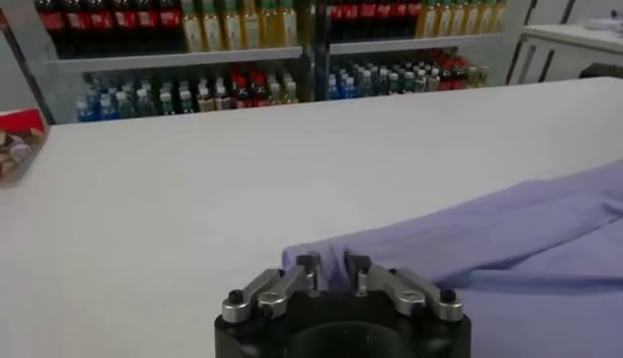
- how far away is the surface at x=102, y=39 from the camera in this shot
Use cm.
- Its depth is about 109.5 cm.
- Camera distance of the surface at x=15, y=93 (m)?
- 1.486 m.
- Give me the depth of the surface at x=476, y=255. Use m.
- The camera is 0.274 m from the surface at x=476, y=255.
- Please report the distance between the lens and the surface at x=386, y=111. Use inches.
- Approximately 22.0 in.
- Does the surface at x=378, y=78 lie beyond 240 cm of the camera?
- No
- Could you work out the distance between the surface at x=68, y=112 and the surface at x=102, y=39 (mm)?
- Around 305 mm, point to point.
